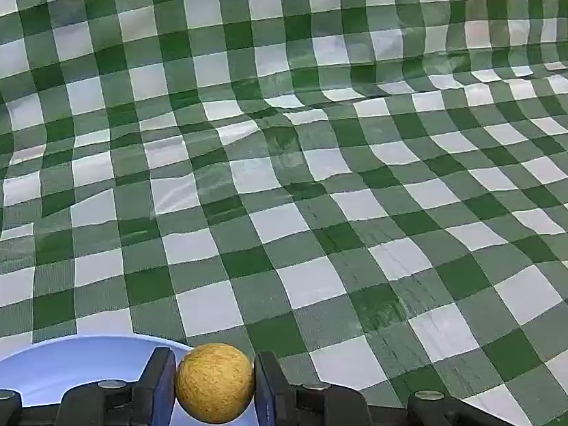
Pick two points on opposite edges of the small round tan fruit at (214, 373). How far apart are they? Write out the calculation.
Real span ≈ 2.1 cm
Endpoints: (214, 343), (214, 424)
Span in the image = 424 - 343 = 81 px
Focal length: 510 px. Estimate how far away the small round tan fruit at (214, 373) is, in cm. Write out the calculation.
Depth = focal length × real span / span in the image = 510 × 2.1 / 81 = 13.2 cm
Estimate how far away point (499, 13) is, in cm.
46.7
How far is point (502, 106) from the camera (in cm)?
42.8
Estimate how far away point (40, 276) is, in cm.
32.1
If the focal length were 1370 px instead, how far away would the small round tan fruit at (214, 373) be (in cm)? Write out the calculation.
Depth = focal length × real span / span in the image = 1370 × 2.1 / 81 = 35.5 cm
